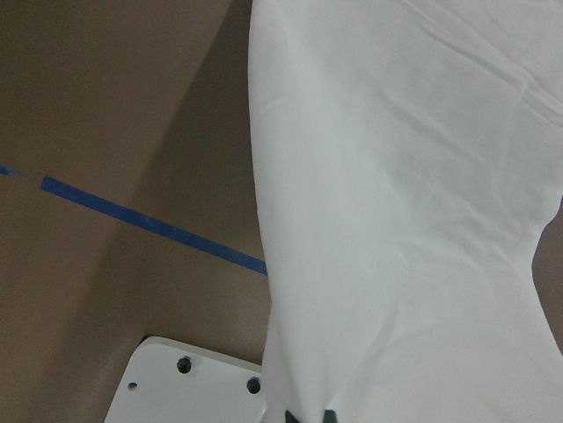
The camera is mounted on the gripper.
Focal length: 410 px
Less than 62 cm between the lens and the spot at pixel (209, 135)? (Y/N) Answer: Y.
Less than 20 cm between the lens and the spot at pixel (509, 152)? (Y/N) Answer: N.
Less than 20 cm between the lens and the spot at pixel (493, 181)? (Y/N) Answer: N.
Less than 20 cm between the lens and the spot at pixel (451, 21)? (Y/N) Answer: N.
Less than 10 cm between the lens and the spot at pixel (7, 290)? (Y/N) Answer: N.
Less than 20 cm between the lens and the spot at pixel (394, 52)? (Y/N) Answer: N.
